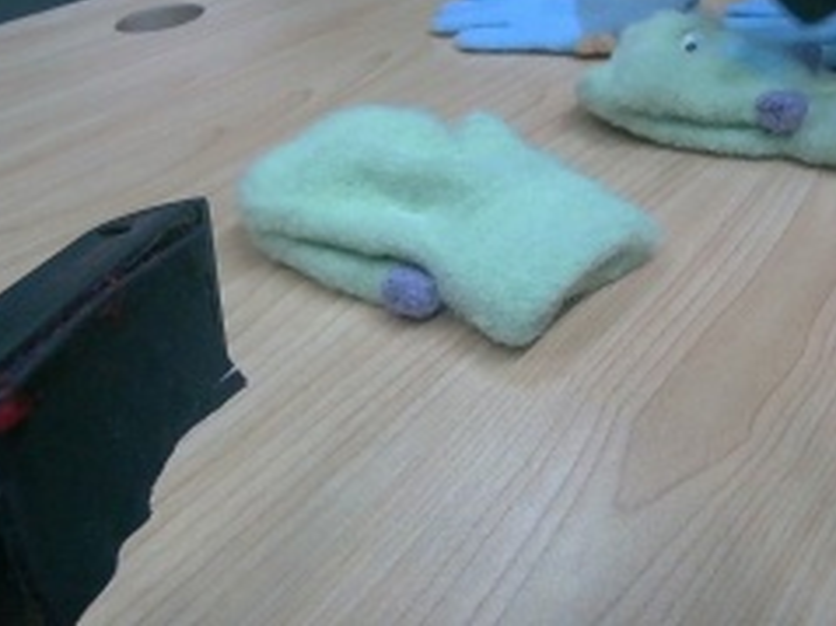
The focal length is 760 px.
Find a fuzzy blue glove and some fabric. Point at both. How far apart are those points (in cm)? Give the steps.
Fuzzy blue glove: at (550, 15), depth: about 36.7 cm
Fabric: at (411, 208), depth: about 21.7 cm
Offset across the image: about 10.4 cm
Depth offset = 36.7 - 21.7 = 15.0 cm
Distance = sqrt(offset across the image^2 + depth offset^2) = sqrt(10.4^2 + 15.0^2) = 18.3 cm
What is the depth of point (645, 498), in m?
0.152
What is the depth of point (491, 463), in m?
0.161
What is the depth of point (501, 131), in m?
0.254
